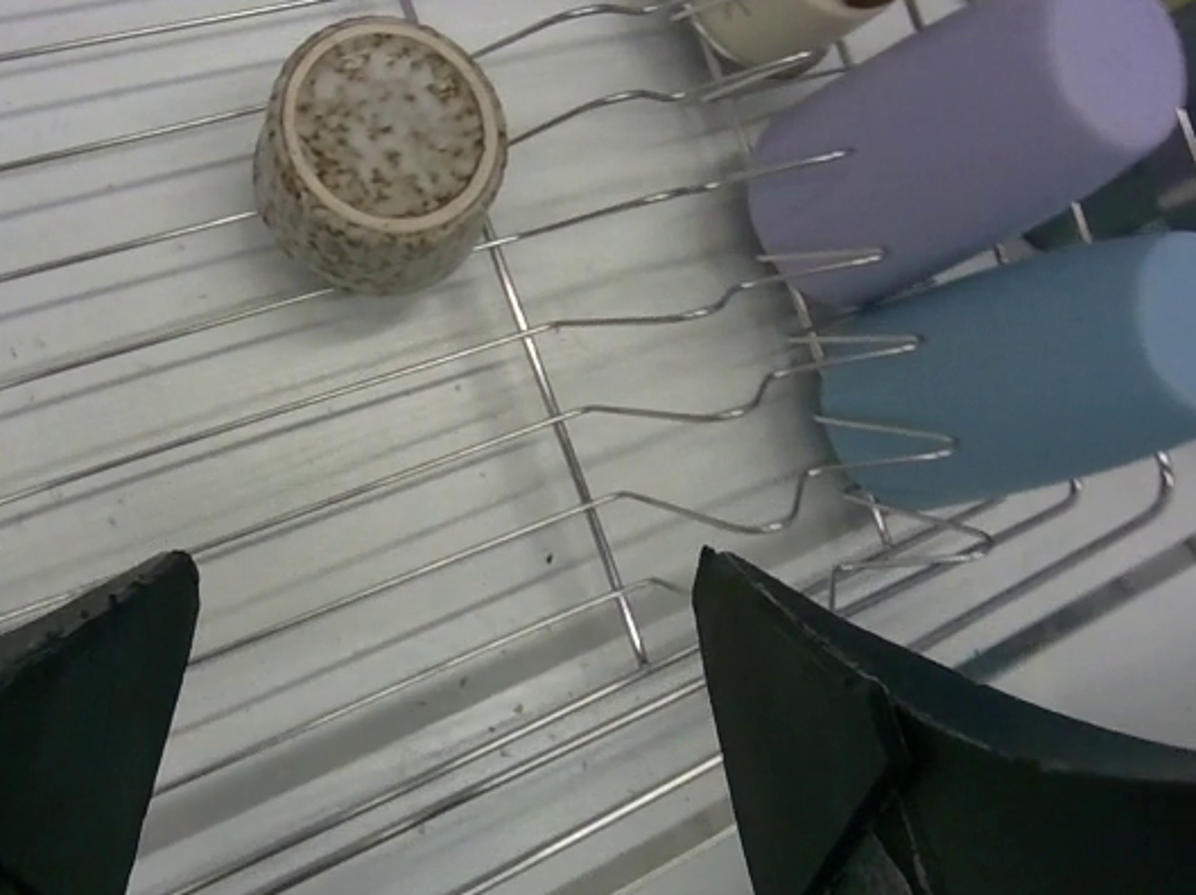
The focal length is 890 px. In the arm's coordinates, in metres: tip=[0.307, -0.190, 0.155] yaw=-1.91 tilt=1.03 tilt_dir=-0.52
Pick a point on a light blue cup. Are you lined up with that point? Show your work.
Light blue cup: pixel (1027, 365)
Where the gripper would land if it went straight down: (328, 621)
Error right in the image ≈ 0.178 m
Error up in the image ≈ 0.070 m
Image right, in the arm's axes = (cos(yaw), sin(yaw)) = (cos(-1.91), sin(-1.91)) = (-0.333, -0.943)
Image up, in the arm's axes = (-sin(yaw), cos(yaw)) = (0.943, -0.333)
Move = error right × image right + error up × image up = 0.178 × (-0.333, -0.943) + 0.070 × (0.943, -0.333) = (0.007, -0.191) m
New position = tip + move = (0.307, -0.190) + (0.007, -0.191) = (0.314, -0.381) m
Length of the move = √(0.007² + (-0.191)²) = 0.191 m
Lined up (within 0.02 m)? 0.191 ≥ 0.02, so no
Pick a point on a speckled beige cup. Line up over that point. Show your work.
Speckled beige cup: pixel (385, 150)
Where the gripper would land if it went straight down: (328, 621)
Error right in the image ≈ 0.003 m
Error up in the image ≈ 0.124 m
Image right, in the arm's axes = (cos(yaw), sin(yaw)) = (cos(-1.91), sin(-1.91)) = (-0.333, -0.943)
Image up, in the arm's axes = (-sin(yaw), cos(yaw)) = (0.943, -0.333)
Move = error right × image right + error up × image up = 0.003 × (-0.333, -0.943) + 0.124 × (0.943, -0.333) = (0.116, -0.044) m
New position = tip + move = (0.307, -0.190) + (0.116, -0.044) = (0.423, -0.234) m
Length of the move = √(0.116² + (-0.044)²) = 0.124 m
Lined up before the move (within 0.02 m)? 0.124 ≥ 0.02, so no
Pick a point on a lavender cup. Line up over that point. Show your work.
Lavender cup: pixel (971, 127)
Where the gripper would land if it went straight down: (328, 621)
Error right in the image ≈ 0.155 m
Error up in the image ≈ 0.132 m
Image right, in the arm's axes = (cos(yaw), sin(yaw)) = (cos(-1.91), sin(-1.91)) = (-0.333, -0.943)
Image up, in the arm's axes = (-sin(yaw), cos(yaw)) = (0.943, -0.333)
Move = error right × image right + error up × image up = 0.155 × (-0.333, -0.943) + 0.132 × (0.943, -0.333) = (0.073, -0.190) m
New position = tip + move = (0.307, -0.190) + (0.073, -0.190) = (0.380, -0.380) m
Length of the move = √(0.073² + (-0.190)²) = 0.204 m
Lined up before the move (within 0.02 m)? 0.204 ≥ 0.02, so no
